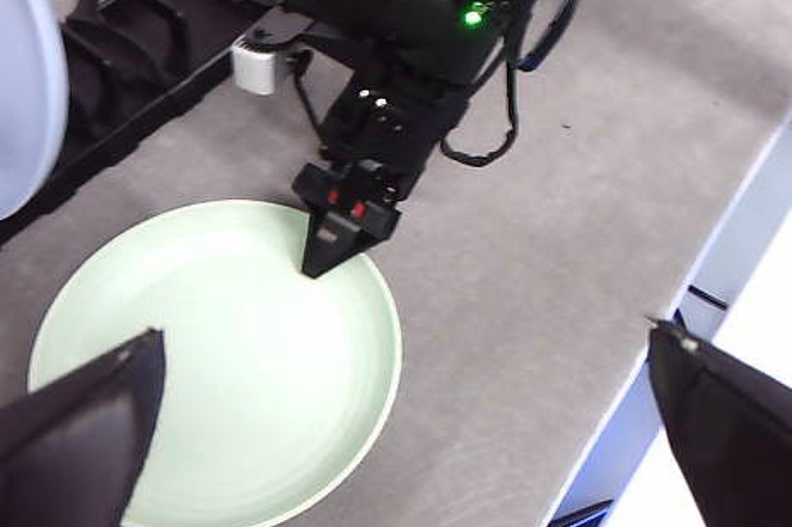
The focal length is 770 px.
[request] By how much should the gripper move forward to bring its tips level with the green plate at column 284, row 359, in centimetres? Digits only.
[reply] 27.5
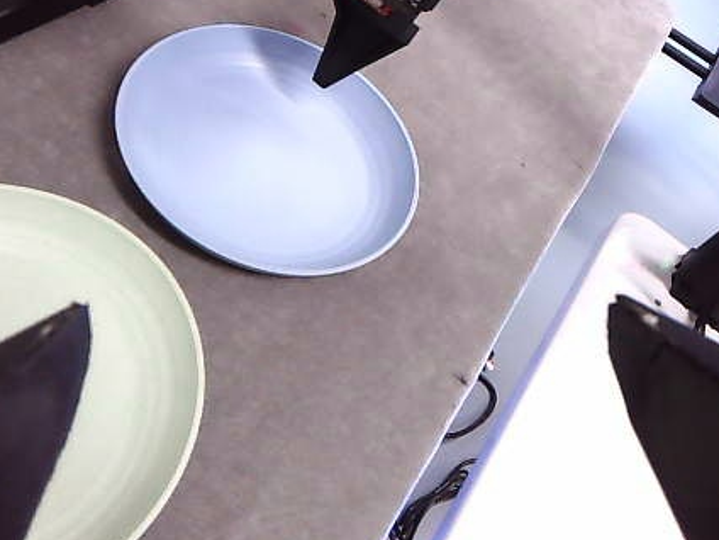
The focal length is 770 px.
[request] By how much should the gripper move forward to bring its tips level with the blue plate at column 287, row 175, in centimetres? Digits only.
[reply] 35.2
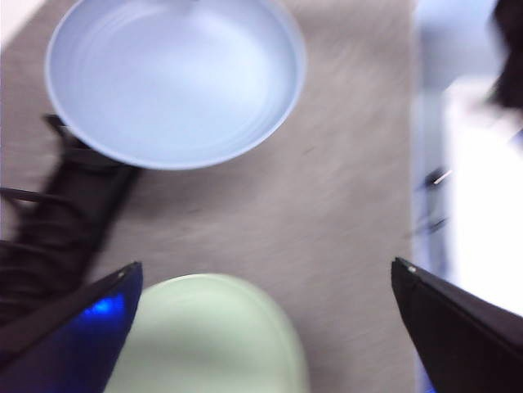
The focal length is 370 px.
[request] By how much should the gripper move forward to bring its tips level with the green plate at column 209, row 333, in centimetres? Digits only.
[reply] 17.5
